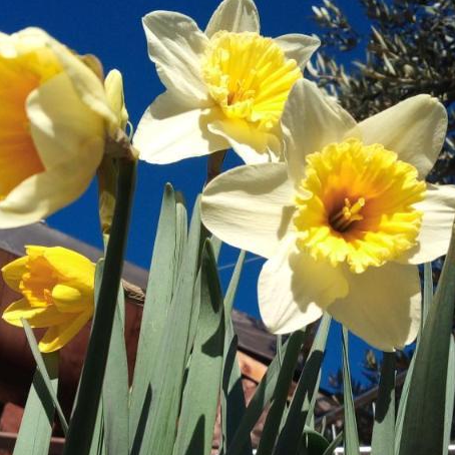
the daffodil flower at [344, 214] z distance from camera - 41.5 cm
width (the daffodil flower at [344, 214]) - 8.9 cm
